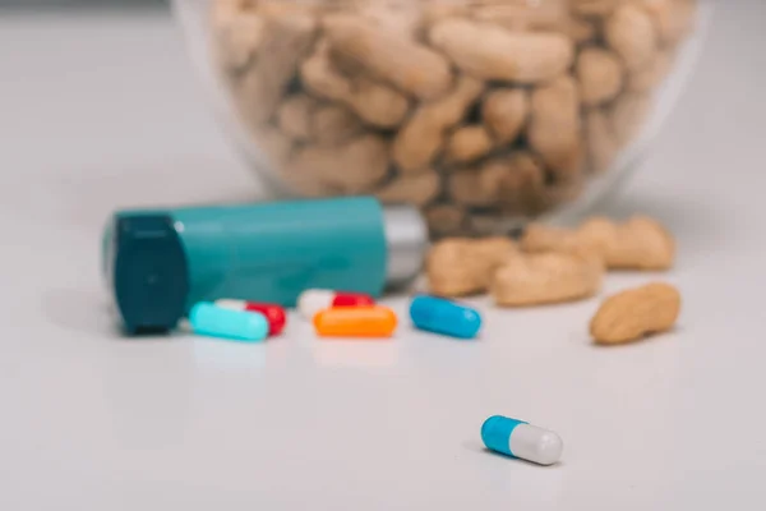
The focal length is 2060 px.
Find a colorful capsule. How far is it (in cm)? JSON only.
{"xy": [355, 322], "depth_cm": 48.5}
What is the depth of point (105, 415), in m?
0.437
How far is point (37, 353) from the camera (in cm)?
47.6
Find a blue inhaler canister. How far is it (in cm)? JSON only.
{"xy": [254, 253], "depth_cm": 50.0}
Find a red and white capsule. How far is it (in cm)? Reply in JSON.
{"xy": [330, 300], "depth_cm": 49.7}
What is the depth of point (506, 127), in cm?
52.3
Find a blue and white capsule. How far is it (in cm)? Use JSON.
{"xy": [521, 440], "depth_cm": 41.2}
